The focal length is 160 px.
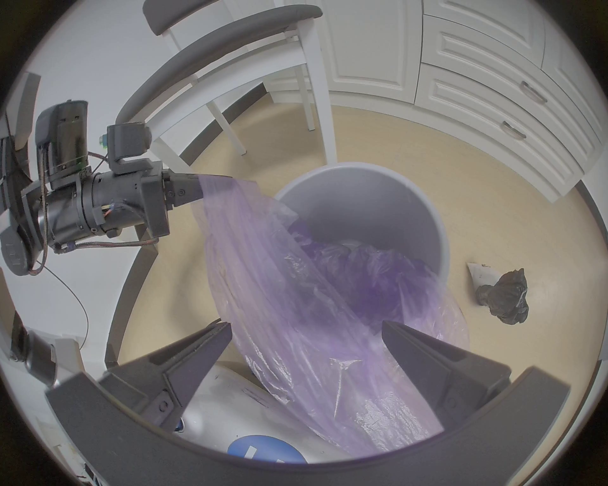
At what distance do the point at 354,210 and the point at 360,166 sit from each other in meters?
0.086

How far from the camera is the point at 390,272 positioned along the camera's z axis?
176 millimetres

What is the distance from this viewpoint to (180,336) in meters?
0.443

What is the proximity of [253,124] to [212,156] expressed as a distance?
285 millimetres

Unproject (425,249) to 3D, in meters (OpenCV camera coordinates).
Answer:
(0.149, 0.007, 0.173)

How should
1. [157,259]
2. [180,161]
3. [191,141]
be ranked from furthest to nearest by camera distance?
[191,141] → [157,259] → [180,161]

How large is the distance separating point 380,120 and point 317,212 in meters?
0.628

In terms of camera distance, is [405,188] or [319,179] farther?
[319,179]

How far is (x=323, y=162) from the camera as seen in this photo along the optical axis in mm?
535

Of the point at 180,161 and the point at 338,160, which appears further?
the point at 338,160

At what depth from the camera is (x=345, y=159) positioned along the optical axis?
0.521 meters

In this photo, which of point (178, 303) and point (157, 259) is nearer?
point (178, 303)

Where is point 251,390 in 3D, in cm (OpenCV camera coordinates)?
(-6.4, 17.9, 15.3)

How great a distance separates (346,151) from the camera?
1.742 ft

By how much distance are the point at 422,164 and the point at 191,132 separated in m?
1.144

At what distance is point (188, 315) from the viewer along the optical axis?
18.15 inches

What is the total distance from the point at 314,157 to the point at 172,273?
0.711 meters

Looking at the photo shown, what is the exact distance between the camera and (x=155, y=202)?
0.111m

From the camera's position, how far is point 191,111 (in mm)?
193

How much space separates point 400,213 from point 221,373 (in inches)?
12.89

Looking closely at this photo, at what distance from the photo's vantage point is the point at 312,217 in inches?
11.33

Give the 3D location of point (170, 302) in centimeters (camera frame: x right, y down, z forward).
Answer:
(-50.9, 22.5, 49.9)

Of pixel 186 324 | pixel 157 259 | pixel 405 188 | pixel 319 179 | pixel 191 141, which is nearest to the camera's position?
pixel 405 188
